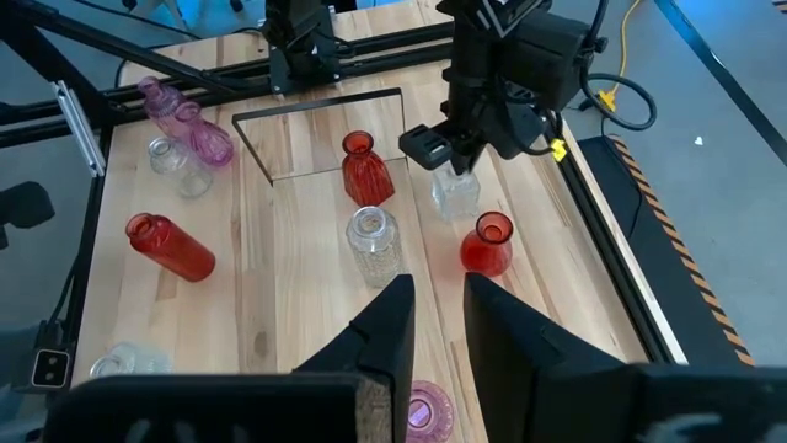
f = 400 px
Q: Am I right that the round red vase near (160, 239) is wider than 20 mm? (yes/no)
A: Yes.
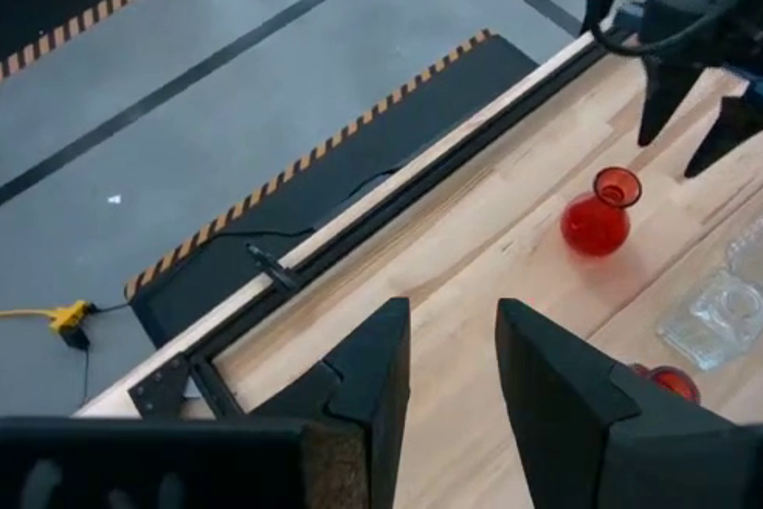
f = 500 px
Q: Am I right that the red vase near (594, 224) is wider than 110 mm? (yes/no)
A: No.
